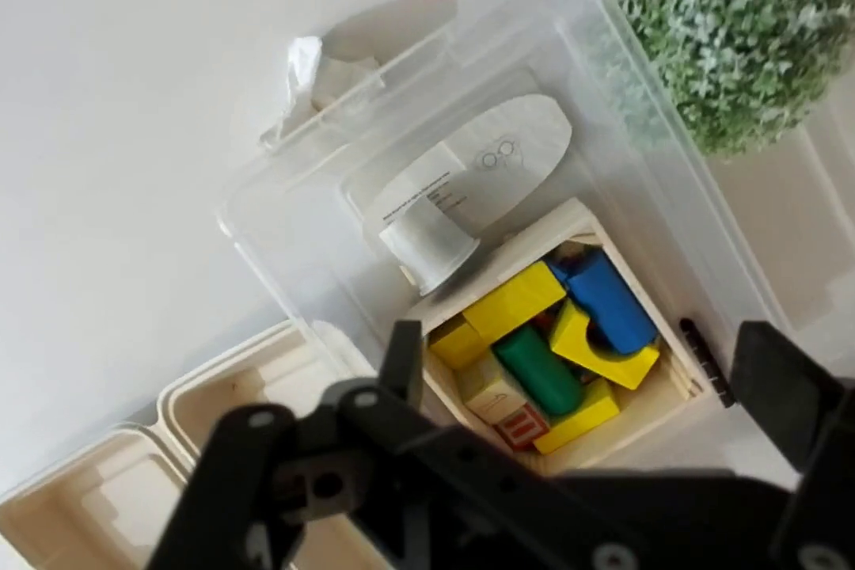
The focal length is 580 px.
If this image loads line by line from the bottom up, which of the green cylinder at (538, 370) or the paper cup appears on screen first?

The green cylinder.

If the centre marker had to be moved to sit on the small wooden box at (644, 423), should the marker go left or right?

Right.

